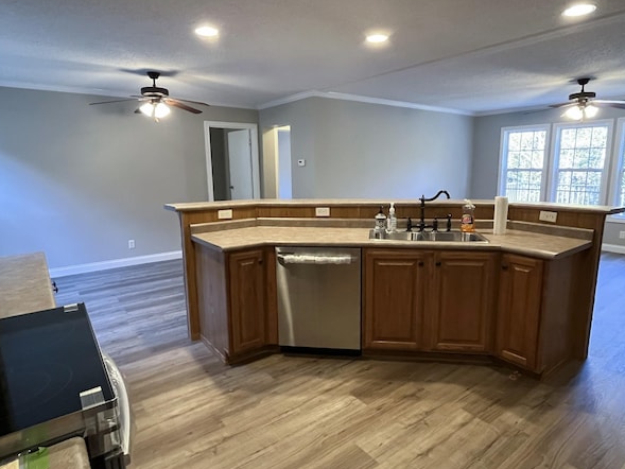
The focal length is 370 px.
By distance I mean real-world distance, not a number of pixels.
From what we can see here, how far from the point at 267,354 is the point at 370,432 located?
1.11 m

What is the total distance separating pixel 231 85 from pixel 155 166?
1.81 m

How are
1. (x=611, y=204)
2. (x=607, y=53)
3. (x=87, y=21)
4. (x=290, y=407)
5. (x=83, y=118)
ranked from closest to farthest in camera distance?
(x=290, y=407) → (x=87, y=21) → (x=607, y=53) → (x=83, y=118) → (x=611, y=204)

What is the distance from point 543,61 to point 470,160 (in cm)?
439

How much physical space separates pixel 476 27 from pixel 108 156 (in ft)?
15.8

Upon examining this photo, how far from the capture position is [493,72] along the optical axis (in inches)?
169

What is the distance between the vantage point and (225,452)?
6.30 ft

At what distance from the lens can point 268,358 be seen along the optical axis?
2.87 m

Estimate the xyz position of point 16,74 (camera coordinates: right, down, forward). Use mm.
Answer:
(-3334, -1801, 4296)

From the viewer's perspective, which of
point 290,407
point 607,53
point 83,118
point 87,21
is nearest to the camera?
point 290,407

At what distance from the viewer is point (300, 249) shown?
268 centimetres

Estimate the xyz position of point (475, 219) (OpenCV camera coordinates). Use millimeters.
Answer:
(1386, -131, 3129)

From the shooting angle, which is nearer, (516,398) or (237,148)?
(516,398)

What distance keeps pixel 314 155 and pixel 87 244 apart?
3443 millimetres

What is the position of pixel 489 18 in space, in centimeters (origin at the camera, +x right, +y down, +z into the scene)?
(128, -156, 266)

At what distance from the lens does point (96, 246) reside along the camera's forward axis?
5.37m

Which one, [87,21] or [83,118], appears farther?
[83,118]

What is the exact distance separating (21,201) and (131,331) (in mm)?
2788

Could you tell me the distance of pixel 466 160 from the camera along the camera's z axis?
7.94 metres

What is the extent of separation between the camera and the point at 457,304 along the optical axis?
8.56 ft

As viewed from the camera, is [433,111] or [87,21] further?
[433,111]

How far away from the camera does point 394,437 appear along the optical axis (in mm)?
1984

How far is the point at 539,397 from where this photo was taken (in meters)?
2.29
